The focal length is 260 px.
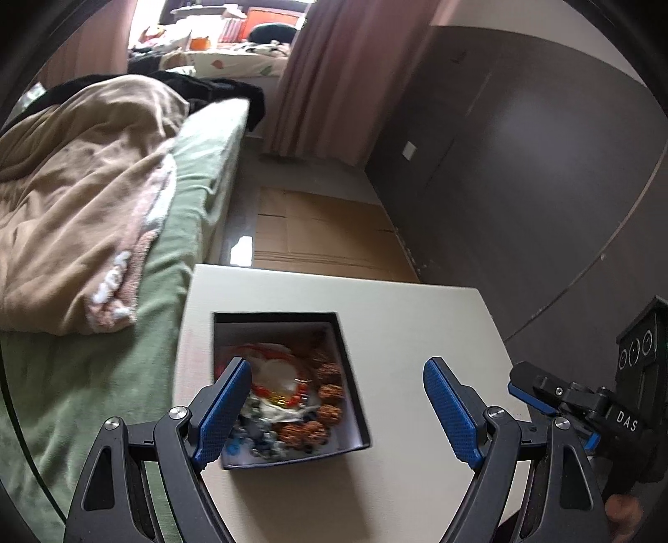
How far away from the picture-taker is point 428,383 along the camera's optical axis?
0.10m

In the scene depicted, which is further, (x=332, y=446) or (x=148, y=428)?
(x=332, y=446)

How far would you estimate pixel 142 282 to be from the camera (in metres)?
0.23

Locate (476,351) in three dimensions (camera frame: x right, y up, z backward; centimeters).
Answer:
(19.7, -8.5, -31.8)

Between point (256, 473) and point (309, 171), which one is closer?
point (256, 473)

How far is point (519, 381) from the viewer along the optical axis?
0.12 m

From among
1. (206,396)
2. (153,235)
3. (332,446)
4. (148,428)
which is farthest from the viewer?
(153,235)

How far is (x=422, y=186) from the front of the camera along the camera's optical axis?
1060 mm

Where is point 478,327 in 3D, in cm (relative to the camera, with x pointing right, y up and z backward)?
(21.6, -5.6, -34.7)

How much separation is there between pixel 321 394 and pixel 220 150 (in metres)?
0.56

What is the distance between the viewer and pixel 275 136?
1249 millimetres

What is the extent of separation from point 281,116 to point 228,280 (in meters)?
1.30

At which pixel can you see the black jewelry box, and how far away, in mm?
(355, 401), 178 mm

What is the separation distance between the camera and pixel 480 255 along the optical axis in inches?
30.21

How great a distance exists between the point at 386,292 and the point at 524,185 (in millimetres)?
652

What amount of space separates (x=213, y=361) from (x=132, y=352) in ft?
0.36

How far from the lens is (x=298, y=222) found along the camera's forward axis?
1079 mm

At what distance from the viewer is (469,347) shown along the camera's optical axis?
1.044 ft
